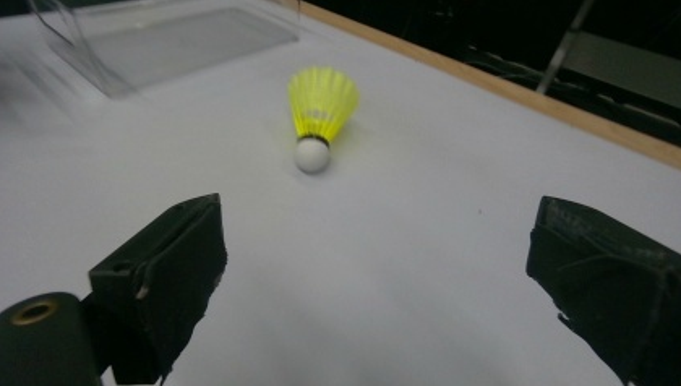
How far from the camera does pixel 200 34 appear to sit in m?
0.365

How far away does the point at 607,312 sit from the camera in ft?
0.227

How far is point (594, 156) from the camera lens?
34.2 centimetres

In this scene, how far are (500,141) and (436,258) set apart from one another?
169mm

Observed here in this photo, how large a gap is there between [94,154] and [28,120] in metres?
0.081

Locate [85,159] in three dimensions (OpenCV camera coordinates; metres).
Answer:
(-0.199, -0.026, 0.273)

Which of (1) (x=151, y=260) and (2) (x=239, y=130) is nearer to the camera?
(1) (x=151, y=260)

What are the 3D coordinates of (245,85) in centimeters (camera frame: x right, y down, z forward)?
(-10.2, -11.6, 37.7)

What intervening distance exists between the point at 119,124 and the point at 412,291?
283 mm

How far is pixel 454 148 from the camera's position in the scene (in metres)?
0.331

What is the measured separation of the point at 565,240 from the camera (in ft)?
0.258

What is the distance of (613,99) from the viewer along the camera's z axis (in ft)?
5.699

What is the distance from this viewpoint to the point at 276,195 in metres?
0.266

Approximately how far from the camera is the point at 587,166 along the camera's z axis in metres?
0.329

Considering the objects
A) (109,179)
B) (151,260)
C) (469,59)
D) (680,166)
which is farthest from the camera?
(469,59)

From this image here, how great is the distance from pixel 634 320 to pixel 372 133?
28.4 cm

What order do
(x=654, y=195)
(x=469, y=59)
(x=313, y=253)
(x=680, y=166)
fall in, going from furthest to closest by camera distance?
(x=469, y=59), (x=680, y=166), (x=654, y=195), (x=313, y=253)

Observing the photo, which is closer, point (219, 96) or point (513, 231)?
point (513, 231)

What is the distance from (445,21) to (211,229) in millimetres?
1985

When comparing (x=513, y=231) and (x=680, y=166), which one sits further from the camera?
(x=680, y=166)

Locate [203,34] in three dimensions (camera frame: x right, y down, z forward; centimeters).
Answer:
(-14.4, -16.6, 36.8)

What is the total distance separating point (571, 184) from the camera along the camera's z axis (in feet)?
1.008

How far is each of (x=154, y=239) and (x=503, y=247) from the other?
0.789ft
